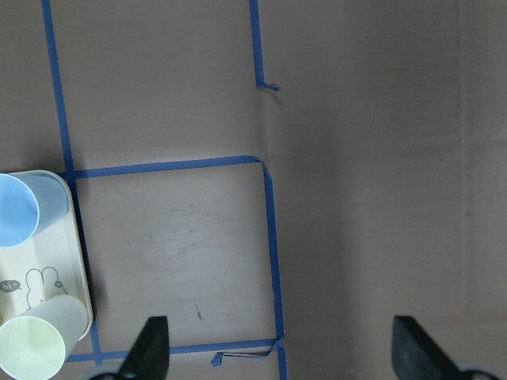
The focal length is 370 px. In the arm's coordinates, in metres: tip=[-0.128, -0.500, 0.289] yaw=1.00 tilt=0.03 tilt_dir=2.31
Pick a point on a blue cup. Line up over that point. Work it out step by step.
Blue cup: at (28, 210)
Spot straight below the gripper: (265, 218)
Gap right in the image ≈ -0.289 m
Gap up in the image ≈ 0.019 m
Image right, in the arm's axes = (cos(yaw), sin(yaw)) = (cos(1.00), sin(1.00)) = (0.540, 0.841)
Image up, in the arm's axes = (-sin(yaw), cos(yaw)) = (-0.841, 0.540)
Move = gap right * image right + gap up * image up = -0.289 * (0.540, 0.841) + 0.019 * (-0.841, 0.540) = (-0.172, -0.233) m
Target = tip + move = (-0.128, -0.500) + (-0.172, -0.233) = (-0.300, -0.733) m
Length of the move = sqrt((-0.172)^2 + (-0.233)^2) = 0.290 m
Lined up already (within 0.02 m)? 0.290 >= 0.02, so no
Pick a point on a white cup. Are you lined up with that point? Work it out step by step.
White cup: at (40, 338)
Spot straight below the gripper: (265, 218)
Gap right in the image ≈ -0.283 m
Gap up in the image ≈ -0.141 m
Image right, in the arm's axes = (cos(yaw), sin(yaw)) = (cos(1.00), sin(1.00)) = (0.540, 0.841)
Image up, in the arm's axes = (-sin(yaw), cos(yaw)) = (-0.841, 0.540)
Move = gap right * image right + gap up * image up = -0.283 * (0.540, 0.841) + (-0.141) * (-0.841, 0.540) = (-0.034, -0.314) m
Target = tip + move = (-0.128, -0.500) + (-0.034, -0.314) = (-0.162, -0.814) m
Length of the move = sqrt((-0.034)^2 + (-0.314)^2) = 0.316 m
Lined up (within 0.02 m)? 0.316 >= 0.02, so no
